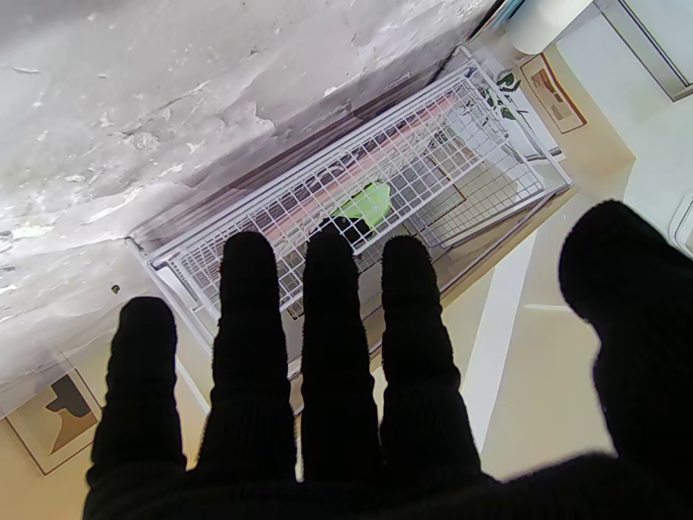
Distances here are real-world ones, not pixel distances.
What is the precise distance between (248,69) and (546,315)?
0.568 m

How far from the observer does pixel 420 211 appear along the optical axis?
628 mm

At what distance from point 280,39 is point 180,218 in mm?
164

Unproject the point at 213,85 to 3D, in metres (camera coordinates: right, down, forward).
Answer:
(-0.066, -0.087, 0.199)

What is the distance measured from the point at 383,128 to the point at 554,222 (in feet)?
1.457

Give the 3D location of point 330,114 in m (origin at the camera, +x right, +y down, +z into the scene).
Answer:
(-0.013, -0.119, 0.325)

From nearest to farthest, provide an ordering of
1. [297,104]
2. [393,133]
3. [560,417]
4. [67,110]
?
[67,110] < [297,104] < [393,133] < [560,417]

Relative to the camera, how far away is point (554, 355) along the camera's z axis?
58.8 centimetres

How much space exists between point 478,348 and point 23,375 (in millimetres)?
554

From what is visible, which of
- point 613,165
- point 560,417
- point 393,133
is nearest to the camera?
point 393,133

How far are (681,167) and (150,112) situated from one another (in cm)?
93.0

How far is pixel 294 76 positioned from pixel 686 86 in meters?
0.868

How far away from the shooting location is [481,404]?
55.8 cm

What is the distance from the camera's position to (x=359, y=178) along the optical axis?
355mm

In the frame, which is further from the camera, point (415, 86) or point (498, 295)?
point (498, 295)

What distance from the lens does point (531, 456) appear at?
0.544 meters

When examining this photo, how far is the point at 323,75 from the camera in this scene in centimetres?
26.3

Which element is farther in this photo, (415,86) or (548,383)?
(548,383)

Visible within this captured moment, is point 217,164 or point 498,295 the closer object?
point 217,164

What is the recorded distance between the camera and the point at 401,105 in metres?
0.346

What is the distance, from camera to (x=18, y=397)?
47.2 centimetres

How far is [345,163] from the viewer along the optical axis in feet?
1.133

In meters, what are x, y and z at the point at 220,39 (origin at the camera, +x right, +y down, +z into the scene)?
(-0.055, -0.097, 0.174)
